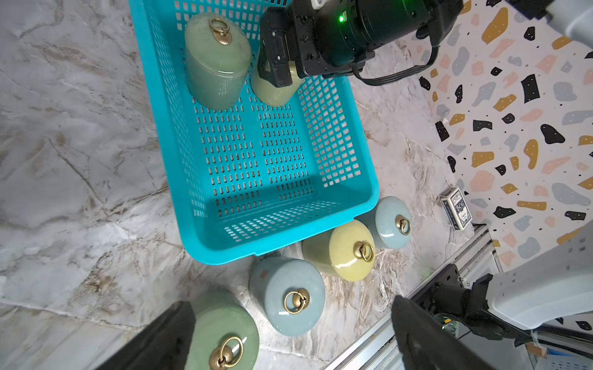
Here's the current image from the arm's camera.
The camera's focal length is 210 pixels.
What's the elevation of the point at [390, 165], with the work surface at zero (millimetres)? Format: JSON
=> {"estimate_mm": 0}
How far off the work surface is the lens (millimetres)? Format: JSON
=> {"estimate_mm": 324}
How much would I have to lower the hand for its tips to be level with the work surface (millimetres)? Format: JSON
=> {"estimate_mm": 231}
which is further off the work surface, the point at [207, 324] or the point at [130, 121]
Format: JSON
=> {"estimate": "point at [207, 324]"}
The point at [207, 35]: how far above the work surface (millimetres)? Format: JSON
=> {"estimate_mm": 99}
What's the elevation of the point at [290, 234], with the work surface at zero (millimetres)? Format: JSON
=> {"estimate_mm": 106}
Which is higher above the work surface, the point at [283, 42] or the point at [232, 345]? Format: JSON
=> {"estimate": "point at [283, 42]"}
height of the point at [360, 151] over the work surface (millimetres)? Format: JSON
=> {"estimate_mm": 100}
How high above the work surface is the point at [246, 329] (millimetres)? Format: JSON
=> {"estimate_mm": 89}
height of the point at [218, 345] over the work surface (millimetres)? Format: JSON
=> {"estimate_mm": 92}
